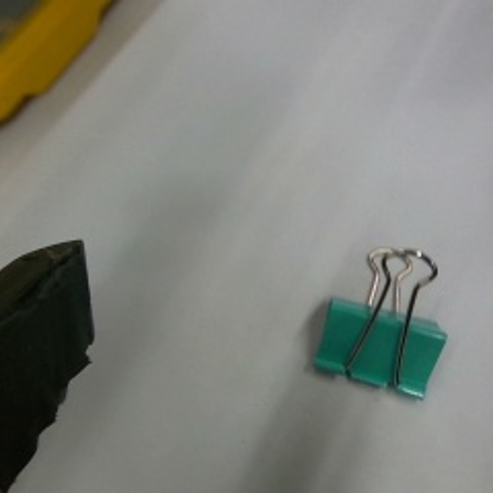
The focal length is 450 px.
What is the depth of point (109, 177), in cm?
21.0
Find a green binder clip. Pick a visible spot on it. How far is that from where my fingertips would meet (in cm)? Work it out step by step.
Where the fingertips would meet: at (292, 276), depth ≈ 11.4 cm
Green binder clip: at (383, 354), depth ≈ 16.1 cm
Ahead = object depth - fingertip depth = 16.1 - 11.4 = 4.7 cm
Right of the fingertips ≈ 3.7 cm
Down from the fingertips ≈ 3.1 cm
Straight-line distance = √(ahead² + right² + down²) = √(4.7² + 3.7² + 3.1²) = 6.7 cm
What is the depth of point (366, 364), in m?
0.164
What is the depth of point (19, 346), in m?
0.068
